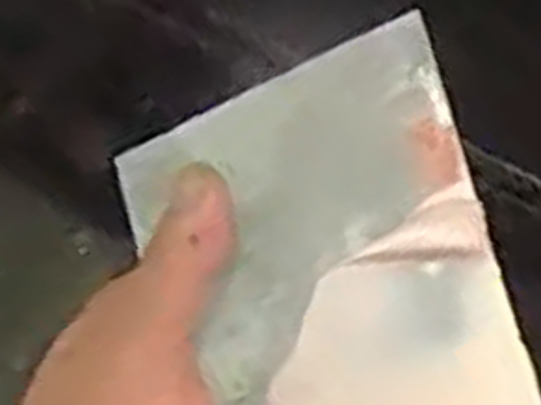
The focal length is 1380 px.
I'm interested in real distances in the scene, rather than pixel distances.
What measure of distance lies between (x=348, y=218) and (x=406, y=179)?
0.020m

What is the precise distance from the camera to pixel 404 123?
15.96 inches

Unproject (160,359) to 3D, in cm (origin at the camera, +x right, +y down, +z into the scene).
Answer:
(-3.0, 4.3, 37.8)

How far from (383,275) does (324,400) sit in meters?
0.040

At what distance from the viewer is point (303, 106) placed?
409 millimetres

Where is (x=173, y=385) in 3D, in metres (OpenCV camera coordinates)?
(-0.026, 0.050, 0.376)

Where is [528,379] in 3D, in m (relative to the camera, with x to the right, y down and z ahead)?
(0.073, 0.050, 0.384)

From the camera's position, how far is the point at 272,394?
39.2 centimetres

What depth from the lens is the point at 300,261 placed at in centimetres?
40.0

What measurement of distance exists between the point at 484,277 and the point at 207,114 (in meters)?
0.095

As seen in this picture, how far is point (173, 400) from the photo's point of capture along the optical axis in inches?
14.76

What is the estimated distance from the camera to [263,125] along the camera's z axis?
1.344ft

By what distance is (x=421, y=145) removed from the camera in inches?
15.85

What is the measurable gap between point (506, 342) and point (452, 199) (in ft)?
0.147

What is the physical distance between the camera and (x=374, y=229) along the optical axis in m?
0.401

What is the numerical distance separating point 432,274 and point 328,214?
1.38 inches

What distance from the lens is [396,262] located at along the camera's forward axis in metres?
0.397
